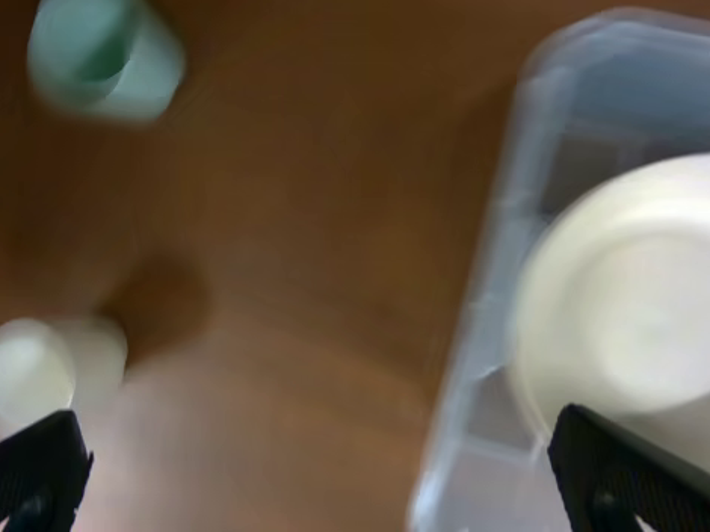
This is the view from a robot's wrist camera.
Q1. Tool frame: the container at (650,86)'s up/down offset from the tool axis? Measure in centimetres.
A1. Up: 4.2 centimetres.

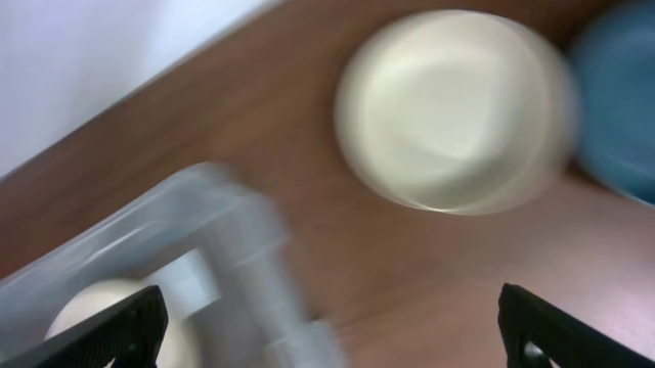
Q2. Tool frame: the blue bowl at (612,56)'s up/down offset from the tool axis? Measure in centimetres.
A2. Up: 4.9 centimetres.

